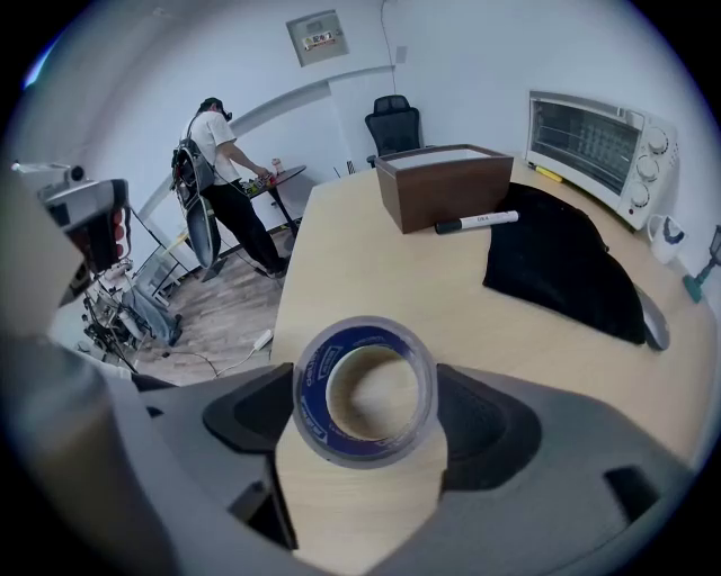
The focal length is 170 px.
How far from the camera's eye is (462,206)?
0.754ft

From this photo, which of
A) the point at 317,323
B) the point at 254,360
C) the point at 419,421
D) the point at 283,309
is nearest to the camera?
the point at 419,421

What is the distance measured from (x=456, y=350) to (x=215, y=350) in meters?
1.873

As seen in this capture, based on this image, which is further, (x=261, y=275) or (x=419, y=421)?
(x=261, y=275)

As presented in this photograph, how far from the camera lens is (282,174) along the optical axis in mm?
1431

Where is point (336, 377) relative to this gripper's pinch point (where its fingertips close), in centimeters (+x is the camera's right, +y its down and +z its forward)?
(-1.8, 3.4, 3.9)

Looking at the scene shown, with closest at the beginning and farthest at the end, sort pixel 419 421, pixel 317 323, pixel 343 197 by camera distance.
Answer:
1. pixel 419 421
2. pixel 317 323
3. pixel 343 197

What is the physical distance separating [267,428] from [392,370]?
10.8 centimetres

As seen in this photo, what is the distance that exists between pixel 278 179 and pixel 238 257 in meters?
1.547

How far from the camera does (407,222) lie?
0.795 feet

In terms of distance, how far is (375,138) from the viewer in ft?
4.526

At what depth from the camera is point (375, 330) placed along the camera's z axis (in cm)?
10.4

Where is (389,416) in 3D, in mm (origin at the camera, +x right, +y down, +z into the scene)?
(21, 108, 116)

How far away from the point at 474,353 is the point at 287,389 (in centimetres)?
14.8

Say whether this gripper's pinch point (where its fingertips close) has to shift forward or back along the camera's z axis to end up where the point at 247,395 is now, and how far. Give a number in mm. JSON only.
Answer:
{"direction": "back", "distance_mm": 58}

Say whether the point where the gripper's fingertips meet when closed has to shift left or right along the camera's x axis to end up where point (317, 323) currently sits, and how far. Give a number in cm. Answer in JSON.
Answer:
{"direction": "left", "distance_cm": 4.6}

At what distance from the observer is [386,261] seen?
0.751 feet

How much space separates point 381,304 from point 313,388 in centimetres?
11.5

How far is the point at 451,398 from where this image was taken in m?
0.064

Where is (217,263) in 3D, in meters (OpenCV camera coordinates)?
(-2.309, -0.319, 2.220)

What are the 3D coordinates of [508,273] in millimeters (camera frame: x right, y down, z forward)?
(164, -11, 157)

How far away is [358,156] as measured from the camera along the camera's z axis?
1.618 meters

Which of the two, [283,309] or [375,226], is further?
[375,226]

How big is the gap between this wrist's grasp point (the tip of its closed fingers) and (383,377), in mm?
48

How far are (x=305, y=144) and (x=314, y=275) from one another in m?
2.030

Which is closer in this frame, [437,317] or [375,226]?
[437,317]

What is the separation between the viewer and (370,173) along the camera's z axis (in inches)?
20.66
